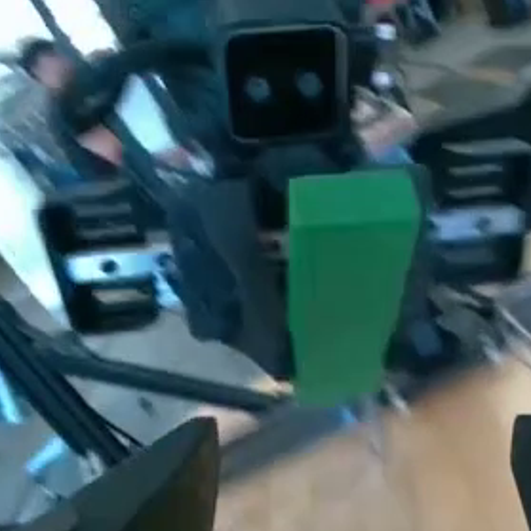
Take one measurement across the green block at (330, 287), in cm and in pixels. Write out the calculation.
Physical size ≈ 3.2 cm
Opposite edges: (288, 287), (404, 287)
Size in pixels = 404 - 288 = 116 px
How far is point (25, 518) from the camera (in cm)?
261.9
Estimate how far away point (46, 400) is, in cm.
61.0
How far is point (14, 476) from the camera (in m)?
3.006
